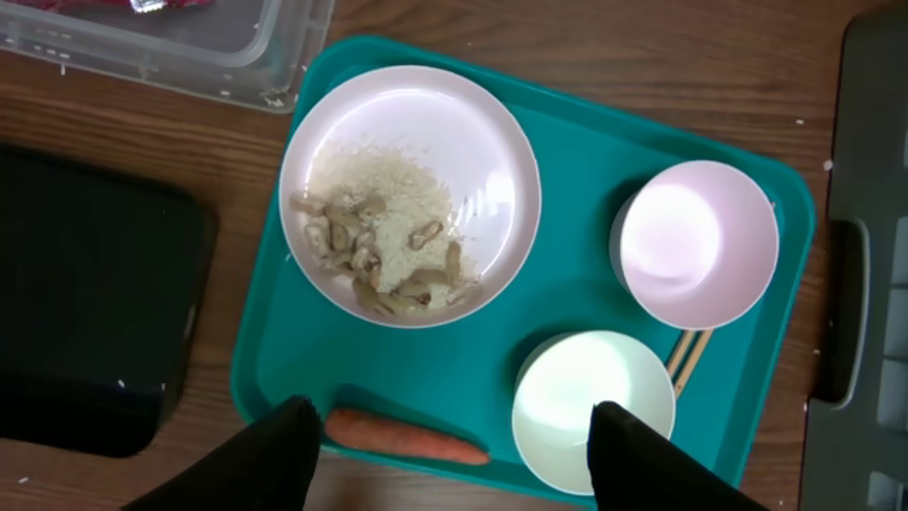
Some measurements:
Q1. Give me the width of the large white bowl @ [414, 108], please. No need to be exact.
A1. Around 186 mm, I'd say.

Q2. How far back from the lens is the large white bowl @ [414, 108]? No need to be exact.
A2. Estimated at 337 mm.

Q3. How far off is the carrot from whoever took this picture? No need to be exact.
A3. About 329 mm.

